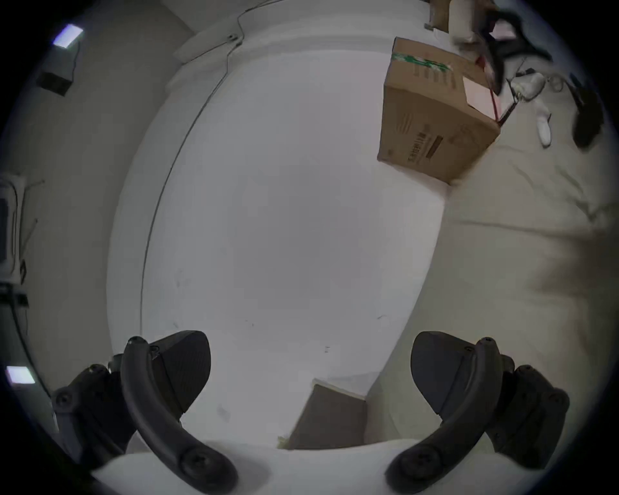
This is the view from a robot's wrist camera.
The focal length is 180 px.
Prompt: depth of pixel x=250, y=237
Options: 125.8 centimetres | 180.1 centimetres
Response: 125.8 centimetres

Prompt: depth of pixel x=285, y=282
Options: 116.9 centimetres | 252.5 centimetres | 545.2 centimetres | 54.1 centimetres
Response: 116.9 centimetres

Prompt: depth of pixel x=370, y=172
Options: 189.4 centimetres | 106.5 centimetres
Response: 106.5 centimetres

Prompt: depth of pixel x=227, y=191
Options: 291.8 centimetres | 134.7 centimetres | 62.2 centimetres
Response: 134.7 centimetres

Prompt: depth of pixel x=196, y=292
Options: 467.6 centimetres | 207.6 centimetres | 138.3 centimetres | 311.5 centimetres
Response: 138.3 centimetres

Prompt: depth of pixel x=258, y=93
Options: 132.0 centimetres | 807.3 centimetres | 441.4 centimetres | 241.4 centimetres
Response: 132.0 centimetres

